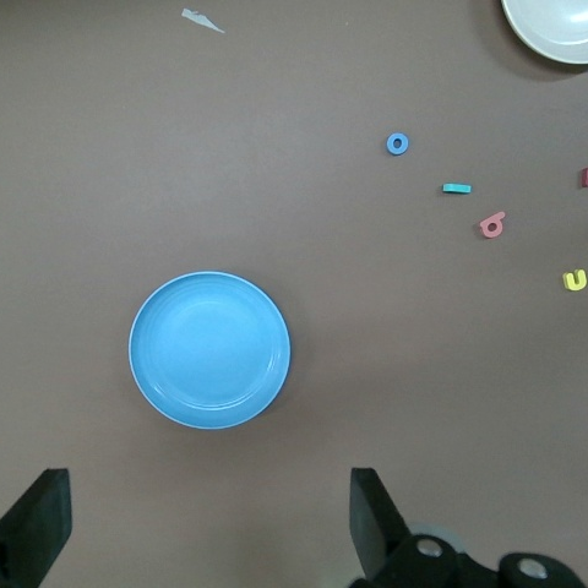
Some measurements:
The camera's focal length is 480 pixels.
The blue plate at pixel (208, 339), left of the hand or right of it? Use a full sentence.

For alignment with the blue plate at pixel (208, 339), the direction of travel is left.

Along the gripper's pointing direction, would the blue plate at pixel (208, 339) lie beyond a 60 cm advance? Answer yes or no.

no

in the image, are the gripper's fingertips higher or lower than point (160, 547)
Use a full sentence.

The gripper's fingertips are higher in the image.

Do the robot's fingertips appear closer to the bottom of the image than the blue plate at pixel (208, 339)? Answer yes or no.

Yes.

